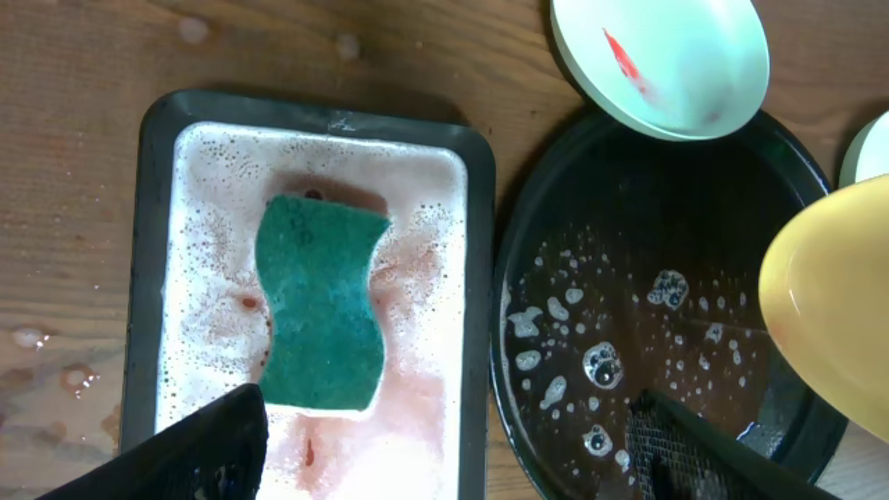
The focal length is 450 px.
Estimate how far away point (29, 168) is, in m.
0.235
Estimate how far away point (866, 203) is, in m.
0.233
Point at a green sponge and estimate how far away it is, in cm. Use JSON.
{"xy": [320, 235], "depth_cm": 24.9}
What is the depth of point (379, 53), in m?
0.294
